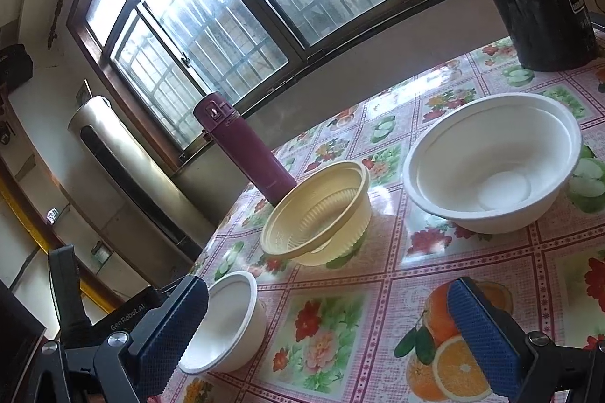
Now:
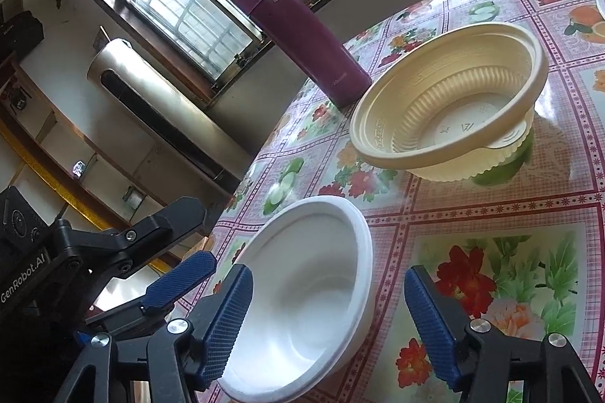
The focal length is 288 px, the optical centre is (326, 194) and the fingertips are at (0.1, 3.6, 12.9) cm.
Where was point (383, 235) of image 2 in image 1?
[277, 295]
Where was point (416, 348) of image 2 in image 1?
[283, 352]
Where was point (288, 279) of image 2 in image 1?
[224, 320]
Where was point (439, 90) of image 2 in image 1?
[322, 205]
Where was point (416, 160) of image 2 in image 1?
[292, 254]
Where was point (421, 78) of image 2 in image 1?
[311, 198]
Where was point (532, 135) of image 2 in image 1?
[363, 238]
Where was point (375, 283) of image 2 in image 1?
[268, 321]
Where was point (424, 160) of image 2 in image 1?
[295, 253]
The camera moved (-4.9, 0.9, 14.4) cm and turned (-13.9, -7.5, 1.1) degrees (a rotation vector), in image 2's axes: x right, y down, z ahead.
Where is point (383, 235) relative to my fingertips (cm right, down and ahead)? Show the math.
Same point in image 1: (277, 295)
Lens distortion: too large to triangulate
Depth by eye: about 18.4 cm
Right of the camera = (x - centre x) * depth / focal length = (383 - 326) * 18.4 / 288 = 3.6 cm
Down from the camera = (y - centre y) * depth / focal length = (235 - 194) * 18.4 / 288 = 2.6 cm
Offset = (right, down, depth) - fingertips = (3.6, 2.6, 18.4) - (0.1, 3.6, 12.9) = (3.5, -1.0, 5.5) cm
Would closing now pinch that exact spot? no
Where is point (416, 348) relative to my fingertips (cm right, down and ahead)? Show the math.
Same point in image 1: (283, 352)
Lens distortion: too large to triangulate
Depth by eye: about 12.1 cm
Right of the camera: about 4.4 cm
Down from the camera: about 7.5 cm
Offset = (right, down, depth) - fingertips = (4.4, 7.5, 12.1) - (0.1, 3.6, 12.9) = (4.3, 3.9, -0.8) cm
Would closing now pinch that exact spot? no
